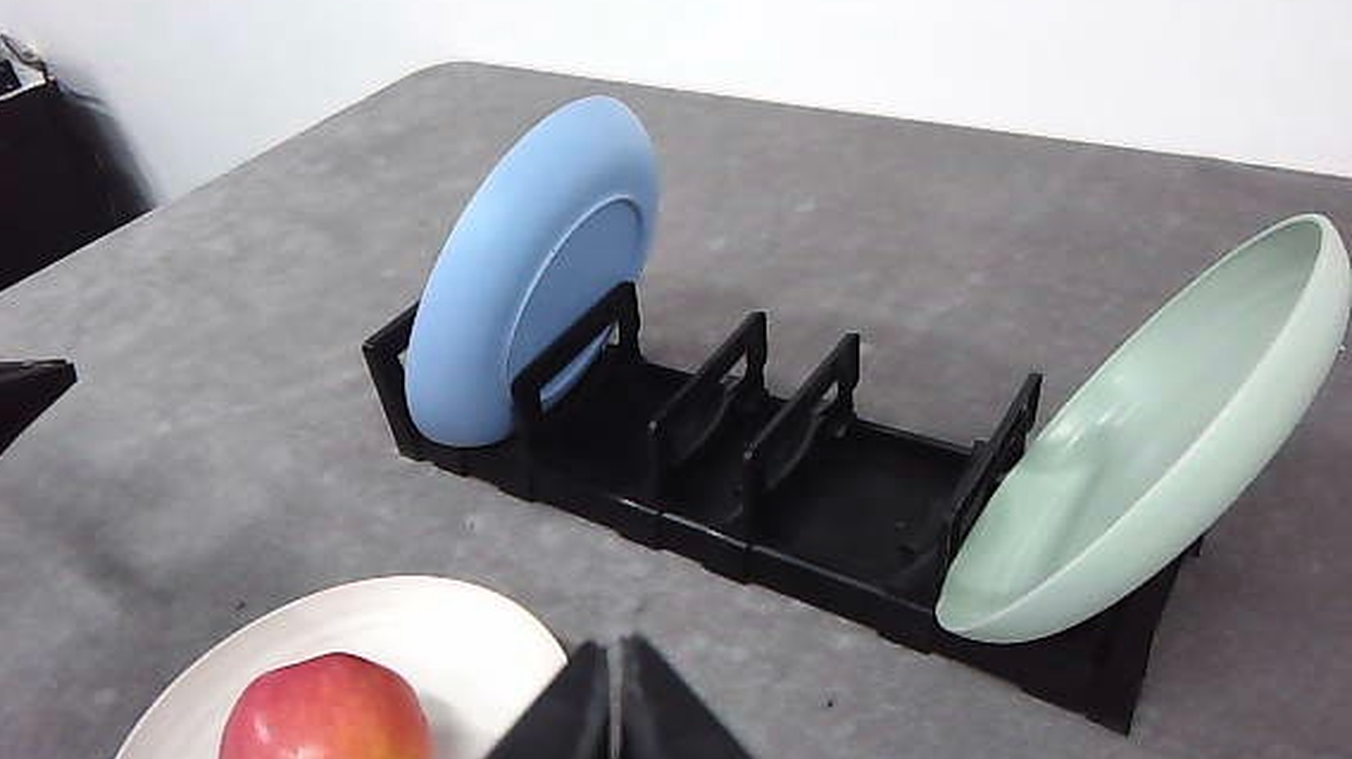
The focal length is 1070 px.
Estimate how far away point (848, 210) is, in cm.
76.4
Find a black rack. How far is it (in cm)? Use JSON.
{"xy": [815, 503], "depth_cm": 53.1}
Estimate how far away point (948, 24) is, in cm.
80.0
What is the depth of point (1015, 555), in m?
0.452
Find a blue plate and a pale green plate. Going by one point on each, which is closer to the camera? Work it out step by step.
Blue plate: at (555, 229), depth ≈ 49.2 cm
Pale green plate: at (1127, 517), depth ≈ 32.5 cm
Comparison: 32.5 < 49.2
Answer: pale green plate
